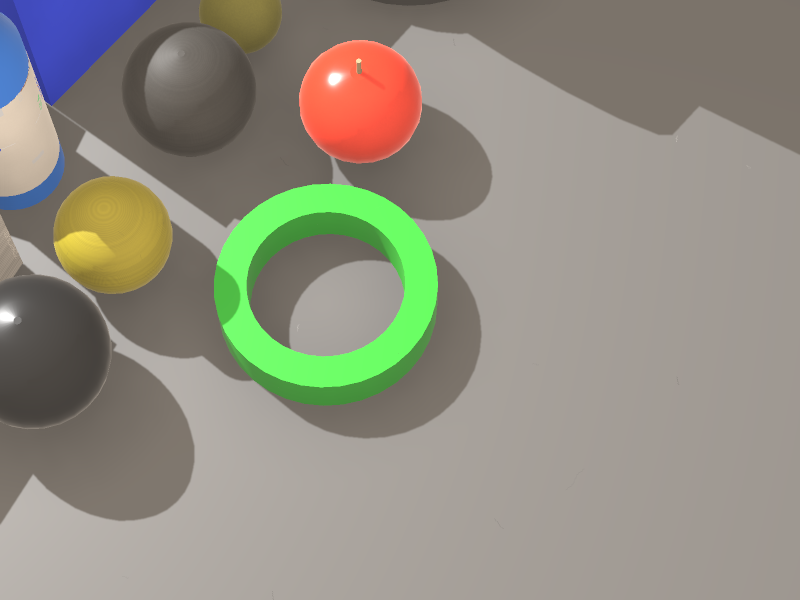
Judging from the image, how far is the point at 358,87 from the ball located at 49,351?
Answer:
roughly 196 mm
What's the camera depth reading for the ball located at 49,351?
Answer:
roughly 777 mm
Is the point at 604,305 more than 380 mm from where the picture was taken? (Y/N)
Answer:
Y
